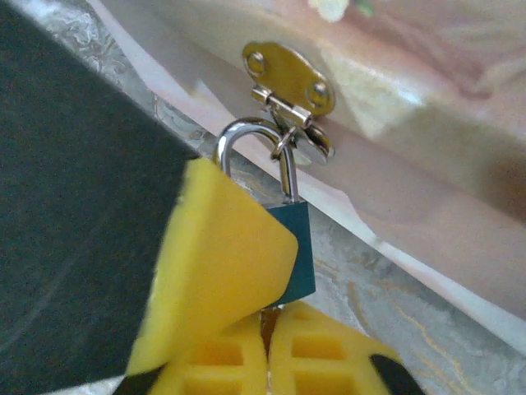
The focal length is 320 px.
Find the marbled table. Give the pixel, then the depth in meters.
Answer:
[395, 321], 0.145 meters

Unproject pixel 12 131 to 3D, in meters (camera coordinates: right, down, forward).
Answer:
(-0.029, -0.008, 0.037)

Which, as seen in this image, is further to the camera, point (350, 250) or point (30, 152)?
point (350, 250)

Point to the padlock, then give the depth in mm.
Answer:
(300,247), 84 mm

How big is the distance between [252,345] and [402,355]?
106 mm

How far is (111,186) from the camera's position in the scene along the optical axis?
1.61 inches

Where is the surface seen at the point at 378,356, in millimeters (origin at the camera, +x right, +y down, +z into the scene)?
(22, 31, 62)

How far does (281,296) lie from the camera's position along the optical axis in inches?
3.16

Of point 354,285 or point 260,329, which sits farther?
point 354,285

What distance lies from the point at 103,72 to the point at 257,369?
239 mm

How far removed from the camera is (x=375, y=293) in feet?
0.491

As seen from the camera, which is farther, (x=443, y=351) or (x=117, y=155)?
(x=443, y=351)

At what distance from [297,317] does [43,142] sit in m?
0.065

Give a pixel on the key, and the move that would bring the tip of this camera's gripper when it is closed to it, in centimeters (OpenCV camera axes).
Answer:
(265,319), offset (-0.1, -0.5, -1.4)

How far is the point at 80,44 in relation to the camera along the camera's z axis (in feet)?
0.796

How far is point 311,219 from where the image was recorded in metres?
0.166

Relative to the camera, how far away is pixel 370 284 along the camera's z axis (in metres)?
0.151

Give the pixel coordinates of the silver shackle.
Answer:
[246, 136]

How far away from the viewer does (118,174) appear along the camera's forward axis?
0.135 ft

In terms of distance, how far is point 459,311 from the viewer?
139mm

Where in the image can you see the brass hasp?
(287, 76)
